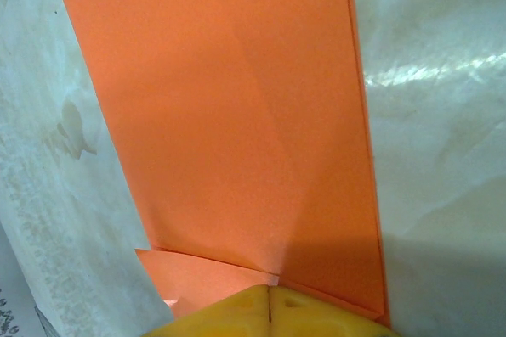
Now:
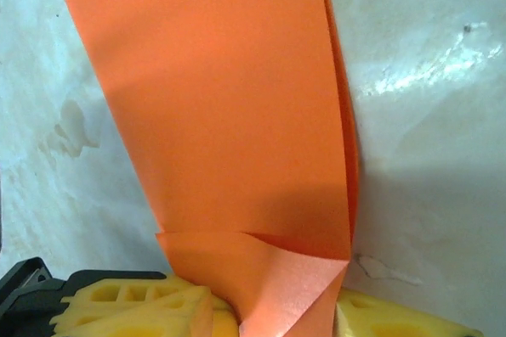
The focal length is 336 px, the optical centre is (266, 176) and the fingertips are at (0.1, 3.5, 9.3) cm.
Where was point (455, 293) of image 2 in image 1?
out of view
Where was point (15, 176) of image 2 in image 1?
[27, 165]
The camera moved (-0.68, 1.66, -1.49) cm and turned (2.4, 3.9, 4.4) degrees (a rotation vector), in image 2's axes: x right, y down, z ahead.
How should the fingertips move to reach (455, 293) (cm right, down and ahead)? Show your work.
In image 1: out of view, so can't triangulate
Depth ≈ 7.8 cm
Right of the camera = (x − centre x) × depth / focal length = (455 − 266) × 7.8 / 336 = 4.4 cm
Down from the camera = (y − centre y) × depth / focal length = (293 − 176) × 7.8 / 336 = 2.7 cm
Offset = (right, down, depth) − fingertips = (4.4, 2.7, 7.8) − (0.1, 3.5, 9.3) = (4.3, -0.8, -1.5) cm
Between the fingers? maybe
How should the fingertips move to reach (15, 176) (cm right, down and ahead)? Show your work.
In image 1: (27, 165)
Lens distortion: small
Without the rotation = (27, 165) rotated by (-2.4, -3.9, -4.4) degrees = (-9, 199)
Shift in x = -9 − 15 = -24 px
Pixels from centre = -9 − 266 = -275 px
Depth = (focal length × move right − pixels from centre × move ahead) / shift = (336 × (-0.68) − (-275) × (-1.49)) / (-24) = (-228.48 − 409.75) / (-24) = -638.23 / (-24) = 26.6 cm
Right of the camera ≈ -20.2 cm
Down from the camera ≈ -0.1 cm
Offset = (right, down, depth) − fingertips = (-20.2, -0.1, 26.6) − (0.1, 3.5, 9.3) = (-20.3, -3.6, 17.3) cm
Between the fingers? no
